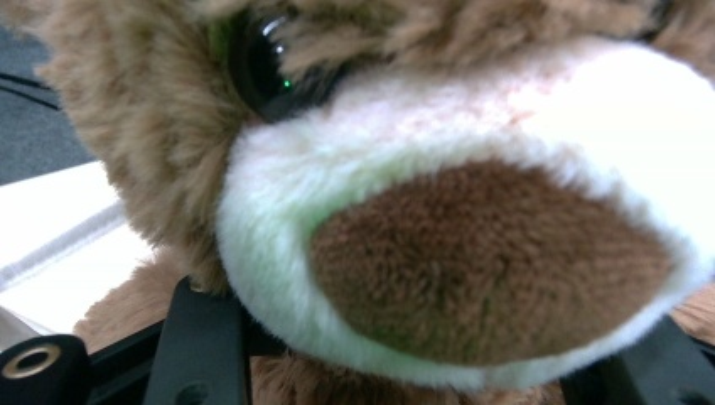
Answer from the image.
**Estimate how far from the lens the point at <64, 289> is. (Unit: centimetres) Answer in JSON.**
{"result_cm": 26.3}

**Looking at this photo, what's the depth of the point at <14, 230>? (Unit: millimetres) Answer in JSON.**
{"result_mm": 280}

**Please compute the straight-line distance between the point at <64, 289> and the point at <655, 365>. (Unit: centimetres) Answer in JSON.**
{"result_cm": 33.2}

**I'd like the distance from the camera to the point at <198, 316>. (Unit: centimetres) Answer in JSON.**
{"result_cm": 7.3}

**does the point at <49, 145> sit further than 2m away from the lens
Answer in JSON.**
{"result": false}

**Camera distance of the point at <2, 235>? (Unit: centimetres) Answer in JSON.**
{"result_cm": 27.7}

